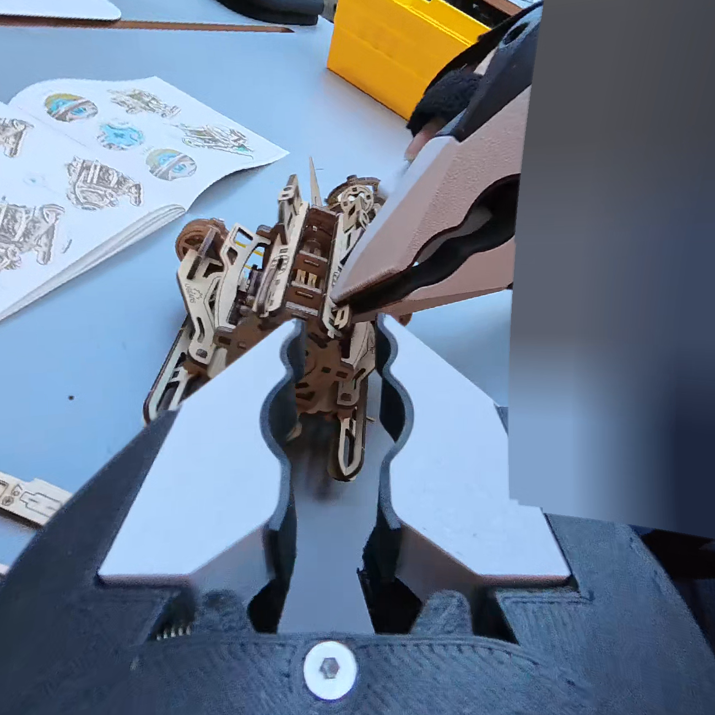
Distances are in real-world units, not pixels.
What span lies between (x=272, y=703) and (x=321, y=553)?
0.468ft

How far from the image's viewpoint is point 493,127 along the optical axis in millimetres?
144

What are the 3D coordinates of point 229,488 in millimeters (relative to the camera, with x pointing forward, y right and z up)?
(76, -23, -23)

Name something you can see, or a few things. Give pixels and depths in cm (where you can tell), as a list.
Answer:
- wooden model [250, 285]
- open instruction booklet [44, 199]: 23.4 cm
- grey table [72, 376]: 18.9 cm

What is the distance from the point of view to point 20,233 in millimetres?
217

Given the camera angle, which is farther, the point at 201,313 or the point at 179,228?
the point at 179,228

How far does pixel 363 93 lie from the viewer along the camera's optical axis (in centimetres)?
58.5

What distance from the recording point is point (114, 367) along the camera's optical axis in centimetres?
20.0

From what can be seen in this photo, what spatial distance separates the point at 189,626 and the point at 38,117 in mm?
358

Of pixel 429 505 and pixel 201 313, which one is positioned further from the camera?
pixel 201 313

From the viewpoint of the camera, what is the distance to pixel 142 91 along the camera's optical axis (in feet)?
1.212

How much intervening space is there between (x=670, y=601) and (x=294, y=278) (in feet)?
0.478

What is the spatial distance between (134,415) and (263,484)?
139 millimetres

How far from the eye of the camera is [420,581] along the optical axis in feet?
0.233

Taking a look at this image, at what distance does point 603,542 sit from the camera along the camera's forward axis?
2.72 inches

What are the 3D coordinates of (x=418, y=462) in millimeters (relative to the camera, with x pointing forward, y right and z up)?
(82, 11, -19)

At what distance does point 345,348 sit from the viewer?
0.187m
